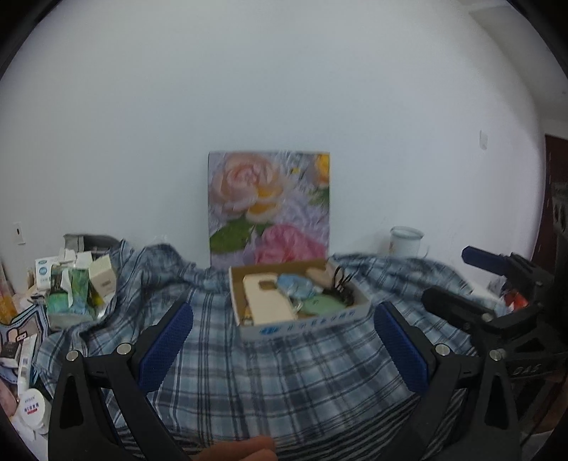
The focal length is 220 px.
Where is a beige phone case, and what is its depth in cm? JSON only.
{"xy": [269, 306], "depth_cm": 36.9}
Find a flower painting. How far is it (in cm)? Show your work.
Pixel: (269, 200)
Endpoints: (208, 209), (328, 209)
Size in pixels = 328 − 208 = 120 px
True size ≈ 29.1 cm
Distance = focal length × true size ÷ size in pixels = 220 × 29.1 ÷ 120 = 53.4 cm
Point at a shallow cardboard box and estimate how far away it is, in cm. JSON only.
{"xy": [358, 311], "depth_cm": 35.5}
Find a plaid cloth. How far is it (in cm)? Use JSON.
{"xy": [330, 394], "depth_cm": 22.2}
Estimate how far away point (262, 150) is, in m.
0.51
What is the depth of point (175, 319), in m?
0.09
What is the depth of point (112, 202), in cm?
44.5
